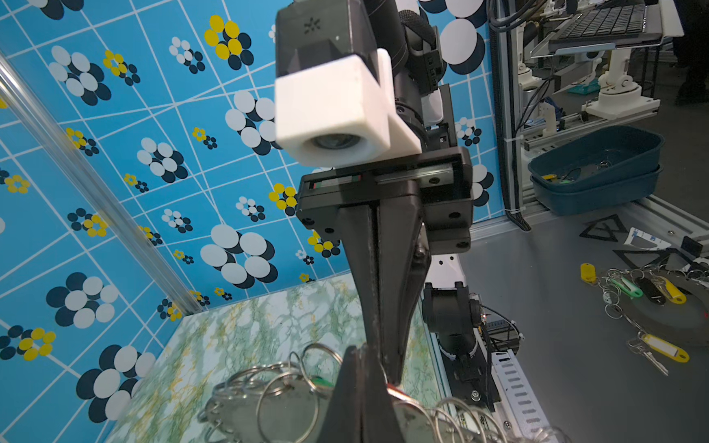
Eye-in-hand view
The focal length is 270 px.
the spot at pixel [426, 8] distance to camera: 0.518 meters
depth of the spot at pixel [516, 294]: 0.561 meters
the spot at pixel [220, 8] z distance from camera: 0.513 meters
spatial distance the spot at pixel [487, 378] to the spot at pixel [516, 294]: 0.201 meters
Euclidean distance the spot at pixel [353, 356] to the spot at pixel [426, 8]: 0.630 meters
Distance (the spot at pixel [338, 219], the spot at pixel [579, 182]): 0.711 meters
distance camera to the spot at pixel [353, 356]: 0.087 meters
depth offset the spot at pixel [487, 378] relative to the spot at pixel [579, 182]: -0.190 meters
